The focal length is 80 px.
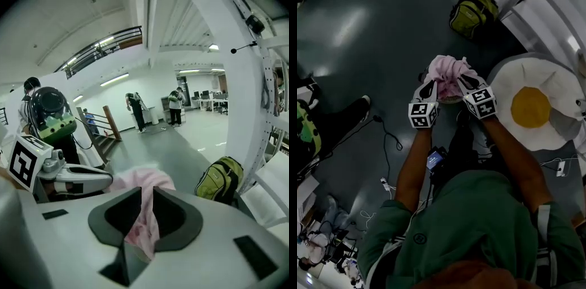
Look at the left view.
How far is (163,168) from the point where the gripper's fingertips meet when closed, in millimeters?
1151

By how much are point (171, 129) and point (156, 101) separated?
1.739 m

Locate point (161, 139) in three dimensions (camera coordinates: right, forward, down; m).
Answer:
(0.422, 2.061, -0.118)

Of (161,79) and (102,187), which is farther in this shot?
(161,79)

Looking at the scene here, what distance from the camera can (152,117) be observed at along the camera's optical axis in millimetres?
3353

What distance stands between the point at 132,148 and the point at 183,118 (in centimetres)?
273.4

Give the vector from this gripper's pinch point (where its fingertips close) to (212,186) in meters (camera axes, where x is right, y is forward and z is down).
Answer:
(0.485, 0.357, 0.244)

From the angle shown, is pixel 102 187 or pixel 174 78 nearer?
pixel 102 187

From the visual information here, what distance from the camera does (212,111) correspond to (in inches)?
146.24

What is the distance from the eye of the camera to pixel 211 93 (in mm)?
3403

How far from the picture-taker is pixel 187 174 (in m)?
0.951

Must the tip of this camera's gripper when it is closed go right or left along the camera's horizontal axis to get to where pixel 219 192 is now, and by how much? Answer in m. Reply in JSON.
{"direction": "right", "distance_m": 0.503}

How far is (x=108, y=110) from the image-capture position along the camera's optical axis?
2518mm

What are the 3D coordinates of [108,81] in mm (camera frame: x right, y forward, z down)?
(-1368, 2680, -2372)

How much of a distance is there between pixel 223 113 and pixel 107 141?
5.397 meters

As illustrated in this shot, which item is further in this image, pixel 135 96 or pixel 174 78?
pixel 174 78

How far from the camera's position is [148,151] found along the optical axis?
5.805 ft

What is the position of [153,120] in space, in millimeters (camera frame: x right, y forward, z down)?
(378, 3407, -1009)

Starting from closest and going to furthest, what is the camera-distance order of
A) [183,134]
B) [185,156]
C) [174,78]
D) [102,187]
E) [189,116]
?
1. [102,187]
2. [185,156]
3. [183,134]
4. [174,78]
5. [189,116]

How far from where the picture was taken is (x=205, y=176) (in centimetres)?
56.2

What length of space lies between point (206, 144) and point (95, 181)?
2.155 m

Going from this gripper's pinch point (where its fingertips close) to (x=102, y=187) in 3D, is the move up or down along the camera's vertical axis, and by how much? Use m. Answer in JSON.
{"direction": "down", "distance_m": 0.025}

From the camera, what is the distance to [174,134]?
2.168m

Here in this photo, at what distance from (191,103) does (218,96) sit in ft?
6.299

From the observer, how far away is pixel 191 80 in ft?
13.002

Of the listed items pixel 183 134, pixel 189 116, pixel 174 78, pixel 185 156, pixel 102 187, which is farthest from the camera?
pixel 189 116

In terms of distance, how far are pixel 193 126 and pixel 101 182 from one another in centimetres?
328.5
